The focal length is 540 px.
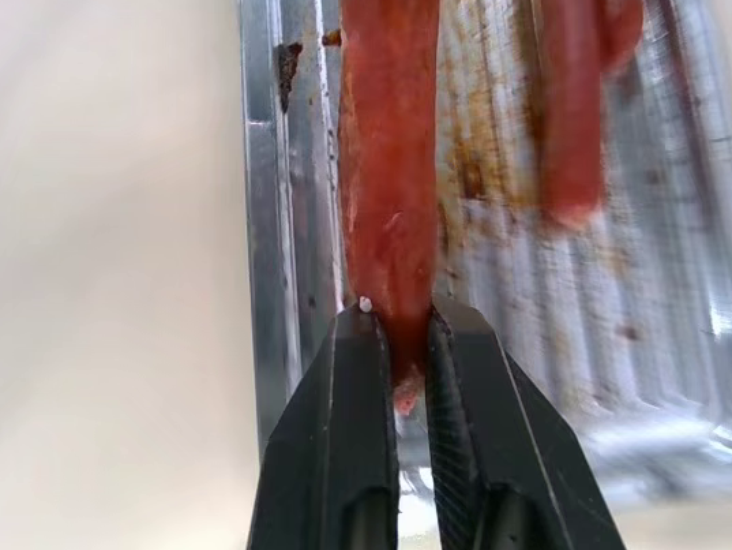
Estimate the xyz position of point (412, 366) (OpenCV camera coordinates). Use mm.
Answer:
(8, 15, 90)

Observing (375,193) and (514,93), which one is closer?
(375,193)

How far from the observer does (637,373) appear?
0.16 m

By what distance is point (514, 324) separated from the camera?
0.16 metres

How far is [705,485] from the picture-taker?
0.15 m

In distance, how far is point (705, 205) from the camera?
0.16 meters

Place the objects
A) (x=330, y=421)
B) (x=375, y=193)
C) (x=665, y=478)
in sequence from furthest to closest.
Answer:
(x=665, y=478) > (x=375, y=193) > (x=330, y=421)

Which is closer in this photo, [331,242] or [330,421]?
[330,421]

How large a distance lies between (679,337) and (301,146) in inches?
5.04

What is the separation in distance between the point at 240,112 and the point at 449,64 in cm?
6.8

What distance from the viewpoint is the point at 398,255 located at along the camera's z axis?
0.09 m

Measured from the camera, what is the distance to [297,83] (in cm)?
15.8

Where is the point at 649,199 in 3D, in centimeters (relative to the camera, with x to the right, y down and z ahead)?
(8.9, -2.4, 16.6)

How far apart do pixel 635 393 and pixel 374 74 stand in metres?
0.13

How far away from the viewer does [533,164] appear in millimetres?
165

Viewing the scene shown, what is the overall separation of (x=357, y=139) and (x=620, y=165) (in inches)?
4.62

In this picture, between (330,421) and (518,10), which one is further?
(518,10)

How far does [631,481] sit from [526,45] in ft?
0.45

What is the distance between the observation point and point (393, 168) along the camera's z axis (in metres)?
0.08

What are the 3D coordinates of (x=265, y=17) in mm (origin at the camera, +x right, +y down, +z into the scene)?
(-30, -77, 159)

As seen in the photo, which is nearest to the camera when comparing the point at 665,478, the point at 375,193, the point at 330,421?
the point at 330,421

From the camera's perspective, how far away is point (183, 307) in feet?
0.52
